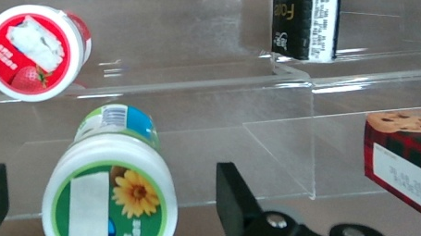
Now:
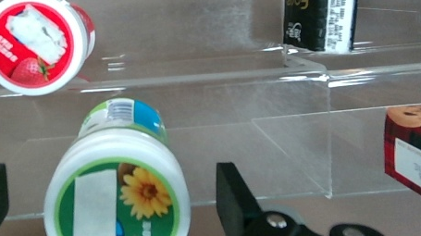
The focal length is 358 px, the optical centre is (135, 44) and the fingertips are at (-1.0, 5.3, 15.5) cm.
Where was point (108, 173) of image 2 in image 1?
[101, 176]
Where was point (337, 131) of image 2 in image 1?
[321, 136]
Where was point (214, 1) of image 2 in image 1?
[205, 10]
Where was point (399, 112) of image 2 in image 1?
[377, 118]
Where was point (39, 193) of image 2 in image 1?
[37, 194]
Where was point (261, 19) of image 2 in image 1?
[251, 28]
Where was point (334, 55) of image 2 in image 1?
[317, 64]
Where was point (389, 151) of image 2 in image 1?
[368, 155]
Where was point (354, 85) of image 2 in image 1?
[337, 92]
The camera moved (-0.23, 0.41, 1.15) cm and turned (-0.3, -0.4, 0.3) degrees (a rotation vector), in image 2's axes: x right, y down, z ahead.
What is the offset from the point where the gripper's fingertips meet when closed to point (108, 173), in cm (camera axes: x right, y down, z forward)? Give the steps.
In image 1: (101, 176)
Lens distortion: small
With the camera's turn undone = (101, 176) rotated by (0.3, 0.4, -0.3) degrees = (104, 174)
Parallax in x = 104 − 108 = -4 px, too small to triangulate
Estimated depth ≈ 12.7 cm
Right of the camera = (x − centre x) × depth / focal length = (108 − 135) × 12.7 / 358 = -1.0 cm
Down from the camera = (y − centre y) × depth / focal length = (173 − 44) × 12.7 / 358 = 4.6 cm
Offset = (right, down, depth) − fingertips = (-1.0, 4.6, 12.7) − (-1.0, 5.3, 15.5) = (0.0, -0.7, -2.8) cm
Between the fingers? maybe
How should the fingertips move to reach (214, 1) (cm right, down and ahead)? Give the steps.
In image 1: (205, 10)
Lens distortion: small
With the camera's turn undone = (205, 10) rotated by (0.3, 0.4, -0.3) degrees = (207, 8)
Parallax in x = 207 − 214 = -7 px, too small to triangulate
Estimated depth ≈ 27.6 cm
Right of the camera = (x − centre x) × depth / focal length = (214 − 135) × 27.6 / 358 = 6.1 cm
Down from the camera = (y − centre y) × depth / focal length = (1 − 44) × 27.6 / 358 = -3.3 cm
Offset = (right, down, depth) − fingertips = (6.1, -3.3, 27.6) − (-1.0, 5.3, 15.5) = (7.1, -8.6, 12.1) cm
Between the fingers? no
